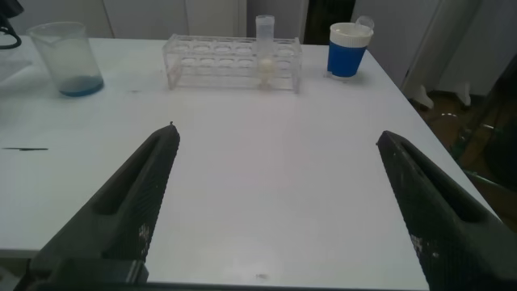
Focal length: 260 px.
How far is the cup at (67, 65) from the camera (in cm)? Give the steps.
Actual span: about 12.1 cm
Opposite edges: (53, 22), (78, 95)
Span in the image = sqrt((78 - 53)^2 + (95 - 22)^2) = 77 px
Depth = focal length * actual span / span in the image = 260 * 12.1 / 77 = 40.9 cm
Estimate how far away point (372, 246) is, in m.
0.260
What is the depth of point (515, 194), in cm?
115.4
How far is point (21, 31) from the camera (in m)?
1.221
